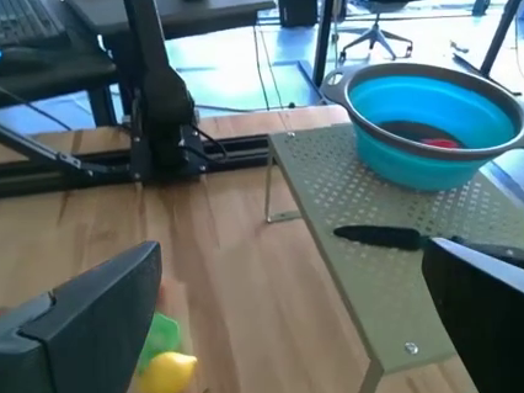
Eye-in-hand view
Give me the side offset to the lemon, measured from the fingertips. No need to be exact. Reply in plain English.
Compared with the fingertips, the lemon sits off to the side by 105 millimetres left.
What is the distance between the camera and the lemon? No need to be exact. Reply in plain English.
Looking through the camera, the lemon is about 398 millimetres away.
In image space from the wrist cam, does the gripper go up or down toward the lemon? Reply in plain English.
To point straight at the lemon, the robot's hand shifts in its camera picture down.
